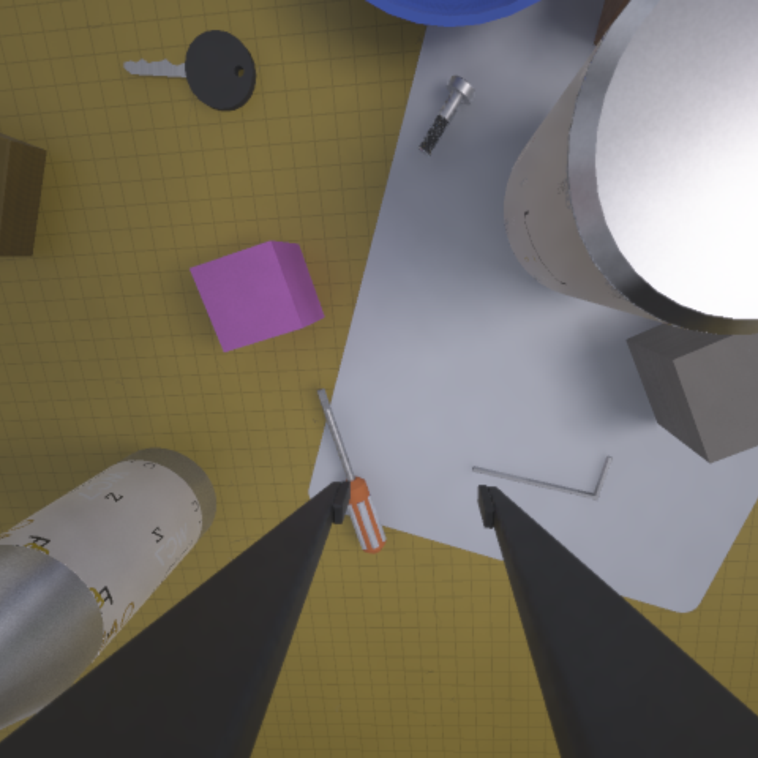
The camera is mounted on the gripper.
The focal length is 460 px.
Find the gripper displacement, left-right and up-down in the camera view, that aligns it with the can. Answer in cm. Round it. Right 6 cm, up 8 cm
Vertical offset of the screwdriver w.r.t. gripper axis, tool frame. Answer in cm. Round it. Down 4 cm
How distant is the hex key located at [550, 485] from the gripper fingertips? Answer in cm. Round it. About 12 cm
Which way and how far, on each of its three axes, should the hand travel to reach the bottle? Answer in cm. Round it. Left 11 cm, down 4 cm, forward 1 cm
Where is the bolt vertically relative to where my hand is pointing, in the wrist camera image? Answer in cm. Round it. Up 12 cm
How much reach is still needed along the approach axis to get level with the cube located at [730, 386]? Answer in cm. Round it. About 5 cm
